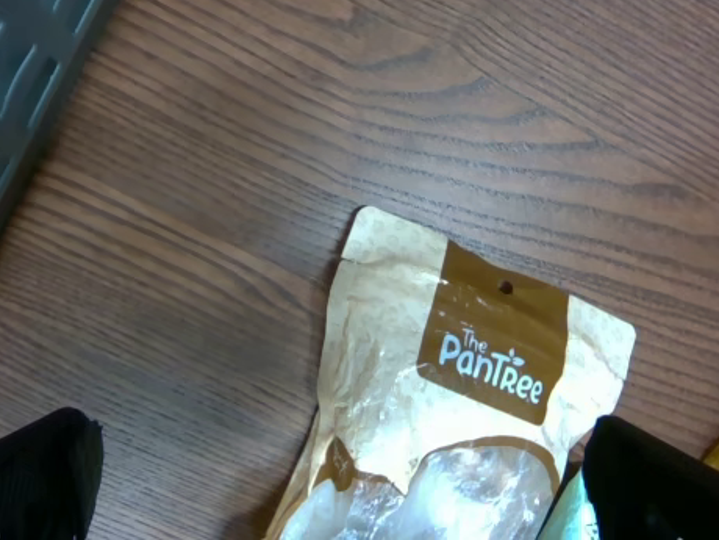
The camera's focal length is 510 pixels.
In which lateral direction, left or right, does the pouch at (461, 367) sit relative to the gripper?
The answer is right.
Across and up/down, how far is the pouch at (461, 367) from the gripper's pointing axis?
It's 54 mm right and 62 mm down in the gripper's frame.
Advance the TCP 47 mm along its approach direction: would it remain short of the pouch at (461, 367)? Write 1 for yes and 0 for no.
1
